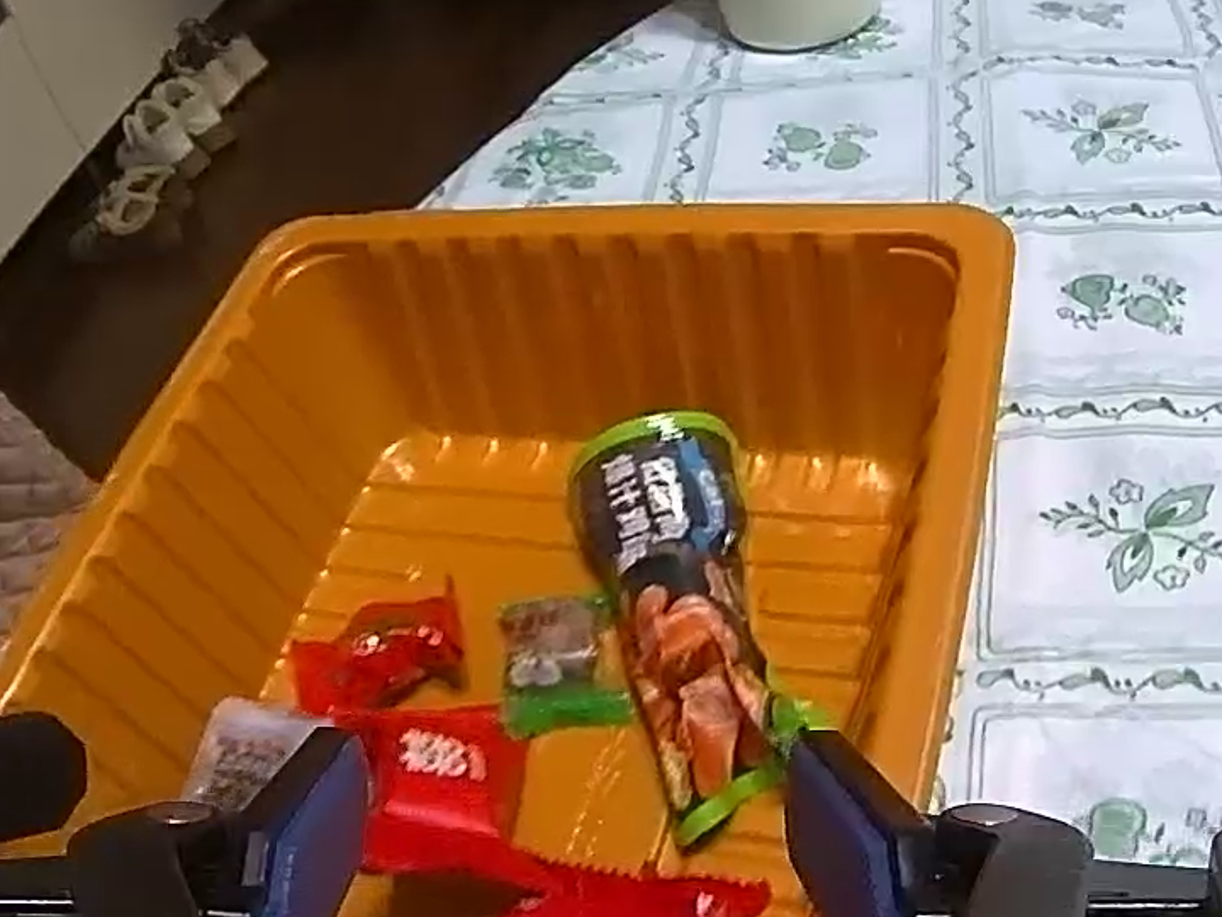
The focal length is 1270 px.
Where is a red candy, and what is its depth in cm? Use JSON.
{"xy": [394, 646], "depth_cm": 30.9}
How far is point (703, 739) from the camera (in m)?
0.271
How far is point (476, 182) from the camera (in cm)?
47.9
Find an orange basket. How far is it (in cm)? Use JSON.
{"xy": [386, 401], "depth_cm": 38.0}
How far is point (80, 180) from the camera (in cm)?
223.1
